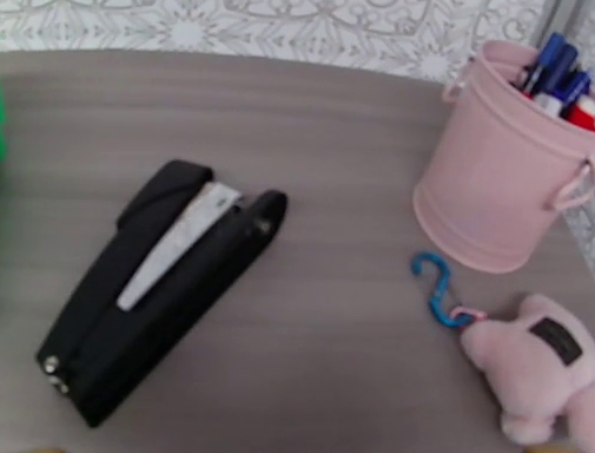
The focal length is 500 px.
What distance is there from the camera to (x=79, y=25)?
39.6 centimetres

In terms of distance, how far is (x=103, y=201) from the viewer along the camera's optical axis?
10.77 inches

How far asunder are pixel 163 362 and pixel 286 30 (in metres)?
0.33

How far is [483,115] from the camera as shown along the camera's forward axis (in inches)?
9.66

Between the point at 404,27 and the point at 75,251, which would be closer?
the point at 75,251

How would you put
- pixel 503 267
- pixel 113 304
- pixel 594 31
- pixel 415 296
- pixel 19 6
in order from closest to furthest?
pixel 113 304 → pixel 415 296 → pixel 503 267 → pixel 19 6 → pixel 594 31

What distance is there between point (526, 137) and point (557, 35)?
3.65 inches

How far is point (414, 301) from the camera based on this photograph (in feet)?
0.88

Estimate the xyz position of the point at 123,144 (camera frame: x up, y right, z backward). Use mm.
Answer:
(55, -116, -310)

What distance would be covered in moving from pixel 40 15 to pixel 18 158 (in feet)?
0.61

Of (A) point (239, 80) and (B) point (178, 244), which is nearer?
(B) point (178, 244)

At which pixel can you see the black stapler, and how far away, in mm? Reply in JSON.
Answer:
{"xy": [158, 287], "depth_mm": 208}

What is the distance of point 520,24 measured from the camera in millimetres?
437

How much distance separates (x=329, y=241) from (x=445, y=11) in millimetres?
286

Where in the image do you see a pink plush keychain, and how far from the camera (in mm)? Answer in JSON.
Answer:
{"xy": [549, 371], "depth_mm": 206}

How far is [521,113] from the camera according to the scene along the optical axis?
8.79 inches

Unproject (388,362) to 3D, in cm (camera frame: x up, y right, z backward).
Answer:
(-6.8, 4.5, -23.8)

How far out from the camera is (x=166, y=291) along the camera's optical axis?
0.659ft

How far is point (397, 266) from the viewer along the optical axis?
28.2cm

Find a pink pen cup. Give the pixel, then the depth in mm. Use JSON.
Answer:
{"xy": [501, 174], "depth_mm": 250}
